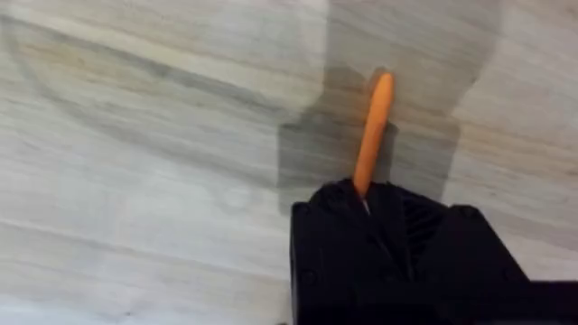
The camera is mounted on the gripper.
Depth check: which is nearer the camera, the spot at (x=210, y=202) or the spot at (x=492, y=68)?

The spot at (x=492, y=68).

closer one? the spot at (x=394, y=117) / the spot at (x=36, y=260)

The spot at (x=394, y=117).

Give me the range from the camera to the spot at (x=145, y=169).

20.0 cm.

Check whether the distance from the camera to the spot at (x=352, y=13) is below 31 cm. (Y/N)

Y.

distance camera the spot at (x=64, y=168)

19.8 cm.

